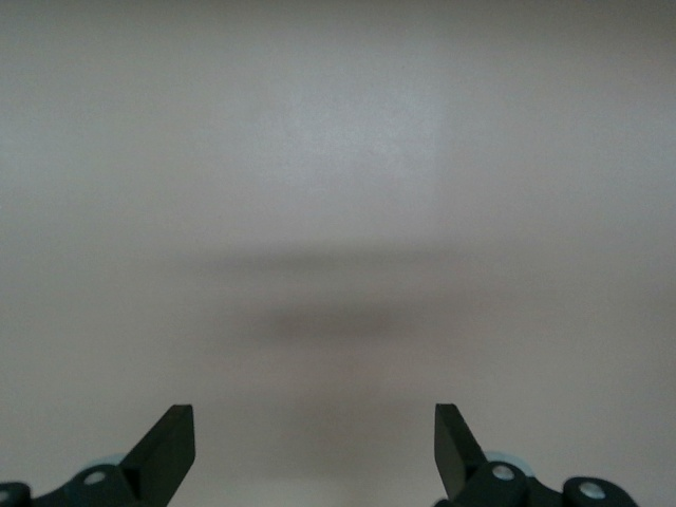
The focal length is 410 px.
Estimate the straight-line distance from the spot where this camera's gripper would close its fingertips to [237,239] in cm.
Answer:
38.5

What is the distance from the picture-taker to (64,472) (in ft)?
1.88

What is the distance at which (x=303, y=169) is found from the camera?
1.653 ft

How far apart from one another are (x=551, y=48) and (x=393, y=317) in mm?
378

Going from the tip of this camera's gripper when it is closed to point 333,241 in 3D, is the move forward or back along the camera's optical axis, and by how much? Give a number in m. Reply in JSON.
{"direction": "forward", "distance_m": 0.356}

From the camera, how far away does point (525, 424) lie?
0.57 metres

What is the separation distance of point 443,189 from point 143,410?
0.50 m

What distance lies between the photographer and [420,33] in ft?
1.56

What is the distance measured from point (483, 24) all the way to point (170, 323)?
53.6cm

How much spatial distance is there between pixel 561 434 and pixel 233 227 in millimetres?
532

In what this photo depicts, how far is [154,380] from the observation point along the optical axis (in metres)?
0.55

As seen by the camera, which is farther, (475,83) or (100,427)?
(100,427)

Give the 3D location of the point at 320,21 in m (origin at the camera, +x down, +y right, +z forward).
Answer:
(-0.276, -0.024, 0.475)

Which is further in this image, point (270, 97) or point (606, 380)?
point (606, 380)

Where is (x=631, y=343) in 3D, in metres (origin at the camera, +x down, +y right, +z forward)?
(0.116, 0.391, 0.547)

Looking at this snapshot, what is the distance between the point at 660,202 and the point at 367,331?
40.7 centimetres

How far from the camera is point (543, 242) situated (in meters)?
0.52

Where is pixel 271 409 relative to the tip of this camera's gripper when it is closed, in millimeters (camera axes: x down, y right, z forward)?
(146, -85, 397)

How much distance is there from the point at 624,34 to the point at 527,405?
18.92 inches

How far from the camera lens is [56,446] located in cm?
56.7

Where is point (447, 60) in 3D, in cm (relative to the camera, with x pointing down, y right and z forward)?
(-23.3, 12.5, 48.0)

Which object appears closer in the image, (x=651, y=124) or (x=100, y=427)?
(x=651, y=124)

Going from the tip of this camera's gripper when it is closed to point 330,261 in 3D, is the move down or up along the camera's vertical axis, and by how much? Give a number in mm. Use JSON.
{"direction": "up", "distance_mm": 58}

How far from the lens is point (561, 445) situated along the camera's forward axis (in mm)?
573

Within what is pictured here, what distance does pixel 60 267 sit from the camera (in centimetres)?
52.5
